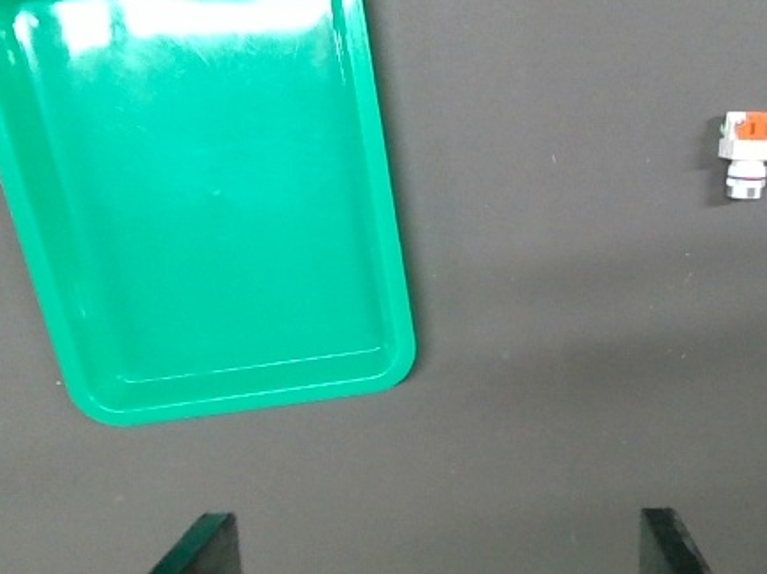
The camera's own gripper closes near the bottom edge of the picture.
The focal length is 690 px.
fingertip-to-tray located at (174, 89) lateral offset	left: 0.211 m
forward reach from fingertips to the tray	0.337 m
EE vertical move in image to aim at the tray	up
